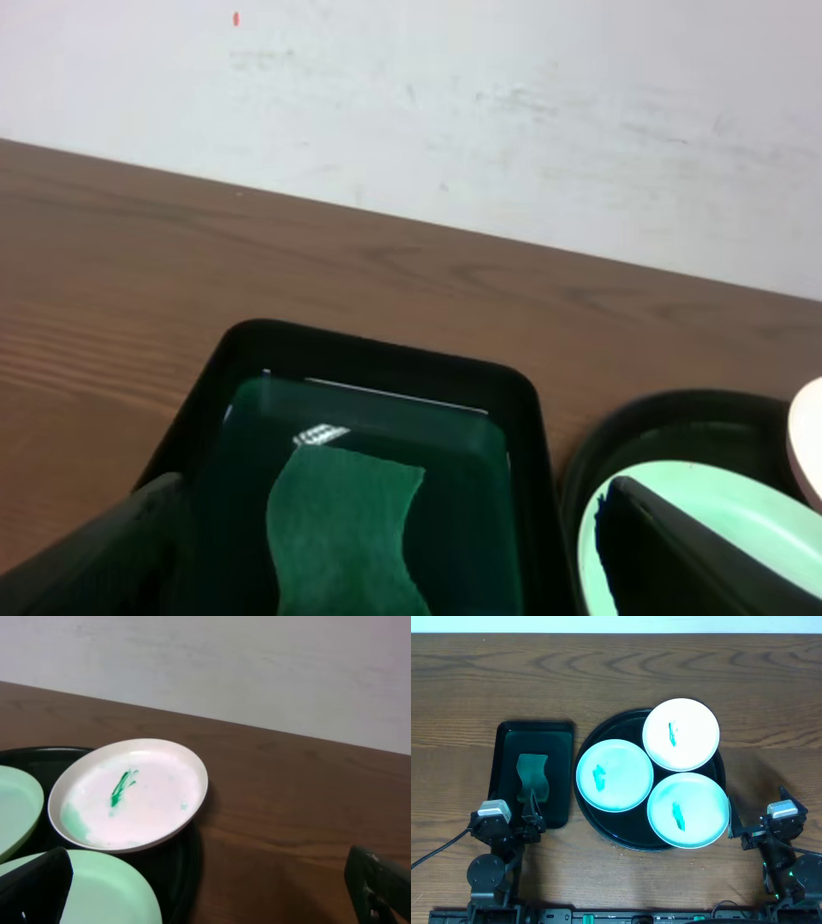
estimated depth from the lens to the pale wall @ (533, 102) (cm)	54
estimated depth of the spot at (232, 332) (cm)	33
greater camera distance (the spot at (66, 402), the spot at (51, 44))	spot at (51, 44)
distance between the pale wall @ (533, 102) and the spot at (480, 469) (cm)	37
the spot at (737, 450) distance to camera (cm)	38
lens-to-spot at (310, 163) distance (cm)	58
